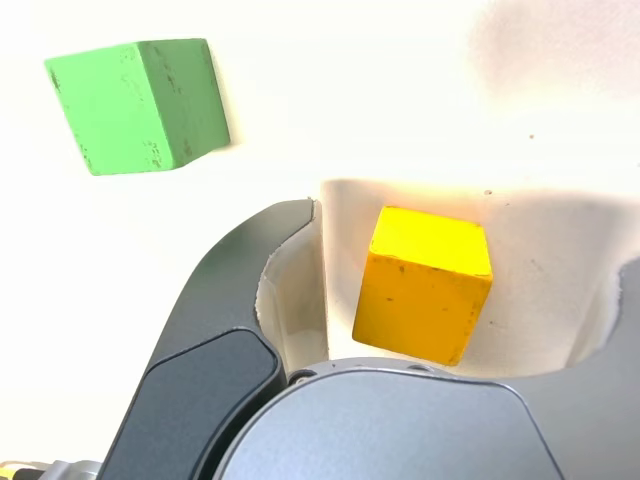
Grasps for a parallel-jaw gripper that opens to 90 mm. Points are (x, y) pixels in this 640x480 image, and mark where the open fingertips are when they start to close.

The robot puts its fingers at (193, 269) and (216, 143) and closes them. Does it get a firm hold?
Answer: No

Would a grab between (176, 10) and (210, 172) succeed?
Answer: Yes

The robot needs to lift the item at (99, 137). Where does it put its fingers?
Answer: [[148, 7], [186, 177]]

